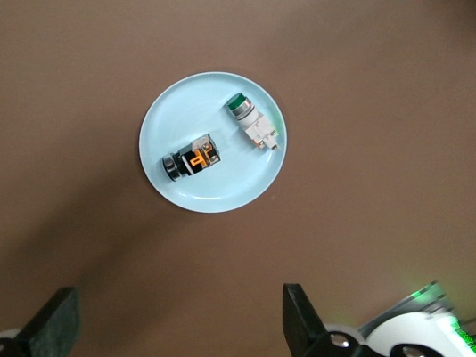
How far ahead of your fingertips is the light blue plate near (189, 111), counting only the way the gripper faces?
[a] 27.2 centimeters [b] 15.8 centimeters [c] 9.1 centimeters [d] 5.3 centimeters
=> a
